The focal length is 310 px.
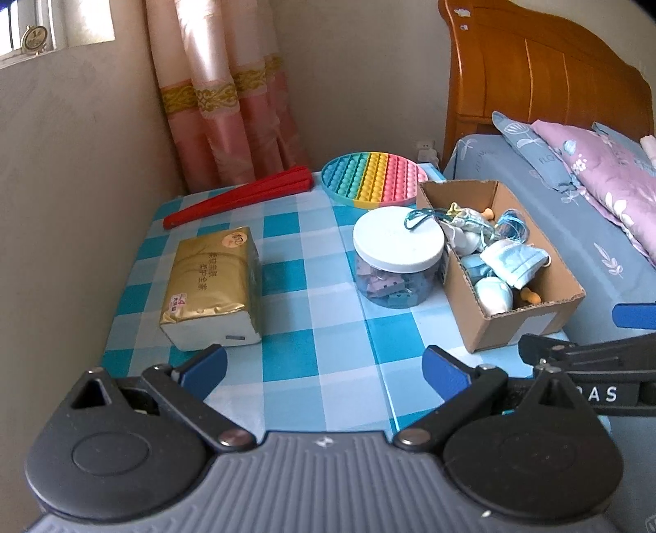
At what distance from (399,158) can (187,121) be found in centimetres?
46.8

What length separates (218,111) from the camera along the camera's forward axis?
1.645 feet

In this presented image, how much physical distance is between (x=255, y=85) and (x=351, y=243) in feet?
1.461

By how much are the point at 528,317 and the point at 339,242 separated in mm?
265

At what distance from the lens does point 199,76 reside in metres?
0.454

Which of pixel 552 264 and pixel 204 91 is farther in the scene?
pixel 204 91

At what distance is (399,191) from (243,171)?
336mm

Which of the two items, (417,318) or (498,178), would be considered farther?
(498,178)

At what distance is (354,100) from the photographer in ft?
3.487

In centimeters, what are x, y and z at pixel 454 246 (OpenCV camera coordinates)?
(13.9, -3.1, 30.6)

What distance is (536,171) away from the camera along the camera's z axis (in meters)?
0.796

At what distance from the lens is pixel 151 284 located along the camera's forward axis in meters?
0.391

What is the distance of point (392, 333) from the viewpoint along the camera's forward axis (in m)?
0.312

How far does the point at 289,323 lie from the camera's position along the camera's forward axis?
33.2 cm

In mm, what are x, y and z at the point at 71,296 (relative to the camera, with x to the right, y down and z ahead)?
(-298, 24, 267)

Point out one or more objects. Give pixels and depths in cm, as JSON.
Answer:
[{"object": "table", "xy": [312, 320], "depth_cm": 33.2}, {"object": "pink curtain", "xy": [230, 103], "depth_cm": 49.9}]

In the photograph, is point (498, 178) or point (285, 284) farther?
point (498, 178)

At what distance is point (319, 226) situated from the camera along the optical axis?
0.452m
